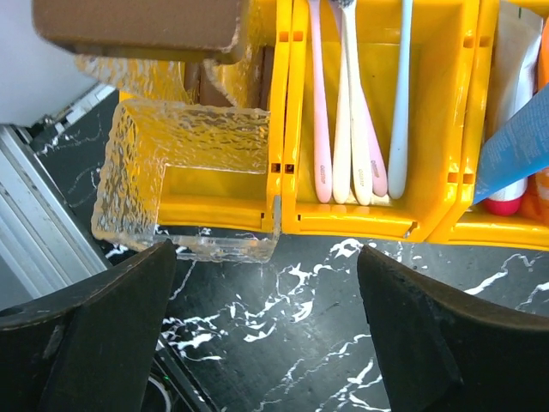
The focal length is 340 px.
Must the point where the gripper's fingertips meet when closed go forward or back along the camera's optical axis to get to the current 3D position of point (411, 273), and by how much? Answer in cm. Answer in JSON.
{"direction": "back", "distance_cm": 4.5}

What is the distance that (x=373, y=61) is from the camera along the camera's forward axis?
29.2cm

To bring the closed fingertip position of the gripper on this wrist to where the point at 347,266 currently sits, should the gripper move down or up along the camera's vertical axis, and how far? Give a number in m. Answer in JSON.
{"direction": "down", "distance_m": 0.036}

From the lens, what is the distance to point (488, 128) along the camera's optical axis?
9.07 inches

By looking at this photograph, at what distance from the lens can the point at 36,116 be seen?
0.33 metres

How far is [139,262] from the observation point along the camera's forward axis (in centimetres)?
11.5

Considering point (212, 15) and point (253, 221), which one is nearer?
point (212, 15)

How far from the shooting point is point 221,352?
34.0 centimetres

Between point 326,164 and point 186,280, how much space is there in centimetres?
17.7

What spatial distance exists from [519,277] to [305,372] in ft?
0.72

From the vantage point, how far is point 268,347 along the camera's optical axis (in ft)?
1.10

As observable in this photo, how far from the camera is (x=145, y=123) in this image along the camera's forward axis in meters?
0.21

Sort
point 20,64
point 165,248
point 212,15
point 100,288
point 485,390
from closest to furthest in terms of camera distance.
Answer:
point 485,390, point 100,288, point 212,15, point 165,248, point 20,64

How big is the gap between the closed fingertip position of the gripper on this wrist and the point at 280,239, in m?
0.17

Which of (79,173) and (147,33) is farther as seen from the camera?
(79,173)

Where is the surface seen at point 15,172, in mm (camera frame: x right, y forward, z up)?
(-257, 339, 37)

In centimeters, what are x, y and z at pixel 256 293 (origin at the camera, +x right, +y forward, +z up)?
(-1.1, 32.9, -8.3)

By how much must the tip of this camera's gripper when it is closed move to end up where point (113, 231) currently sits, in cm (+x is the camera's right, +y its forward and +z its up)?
(-8.8, 4.6, 0.5)

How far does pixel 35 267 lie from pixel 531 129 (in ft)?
1.43

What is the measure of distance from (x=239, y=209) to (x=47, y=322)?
0.21 meters

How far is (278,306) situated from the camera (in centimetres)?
32.9

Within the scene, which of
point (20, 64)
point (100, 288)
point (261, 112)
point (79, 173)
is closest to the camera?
point (100, 288)

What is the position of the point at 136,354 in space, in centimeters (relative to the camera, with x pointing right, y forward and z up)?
(-4.3, 10.9, -4.8)

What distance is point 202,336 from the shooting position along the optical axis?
339 mm

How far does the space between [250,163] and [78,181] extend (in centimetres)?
18.5

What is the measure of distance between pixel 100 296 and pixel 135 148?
149mm
